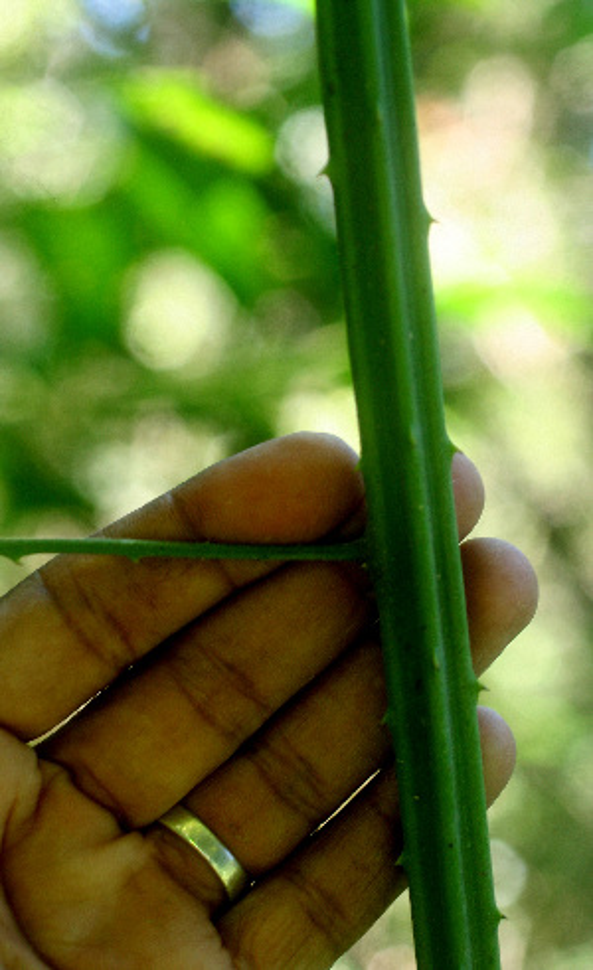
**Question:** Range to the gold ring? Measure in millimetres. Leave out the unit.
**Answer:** 253

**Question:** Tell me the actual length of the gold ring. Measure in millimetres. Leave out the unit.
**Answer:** 20

